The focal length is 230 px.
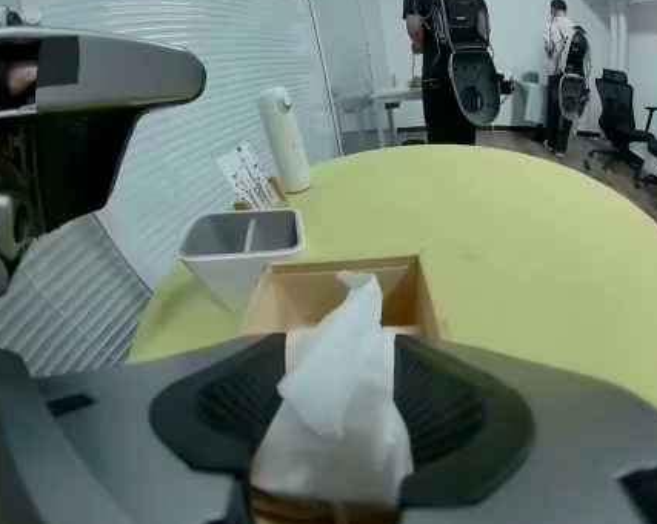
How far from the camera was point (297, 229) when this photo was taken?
247mm

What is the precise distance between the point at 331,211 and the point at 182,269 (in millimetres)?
259

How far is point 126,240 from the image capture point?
367 millimetres

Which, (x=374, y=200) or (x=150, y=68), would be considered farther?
(x=374, y=200)

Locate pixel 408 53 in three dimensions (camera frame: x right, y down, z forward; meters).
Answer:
(1.009, -2.568, 2.071)

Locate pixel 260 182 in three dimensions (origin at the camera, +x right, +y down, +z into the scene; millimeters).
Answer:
(-119, -136, 375)

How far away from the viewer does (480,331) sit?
0.176m

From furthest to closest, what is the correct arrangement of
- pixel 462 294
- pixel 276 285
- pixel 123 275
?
1. pixel 123 275
2. pixel 462 294
3. pixel 276 285

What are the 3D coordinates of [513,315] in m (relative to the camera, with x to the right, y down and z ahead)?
(0.162, 0.054, 0.174)

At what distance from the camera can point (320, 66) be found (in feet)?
2.818

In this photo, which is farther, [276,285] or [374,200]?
[374,200]

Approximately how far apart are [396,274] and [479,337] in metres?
0.097

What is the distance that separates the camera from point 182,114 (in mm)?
416

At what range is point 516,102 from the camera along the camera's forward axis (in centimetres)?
206.5

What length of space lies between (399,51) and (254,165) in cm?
314.7

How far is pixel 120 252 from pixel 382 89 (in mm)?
2215

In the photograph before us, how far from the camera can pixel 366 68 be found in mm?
1441

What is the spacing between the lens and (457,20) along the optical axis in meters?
0.711

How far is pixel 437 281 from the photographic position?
0.225 m

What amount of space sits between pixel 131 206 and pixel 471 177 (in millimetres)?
659

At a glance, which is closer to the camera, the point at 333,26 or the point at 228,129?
the point at 228,129

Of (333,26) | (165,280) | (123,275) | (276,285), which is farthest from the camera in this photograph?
(333,26)

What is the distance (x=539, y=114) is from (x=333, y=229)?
3.204 meters
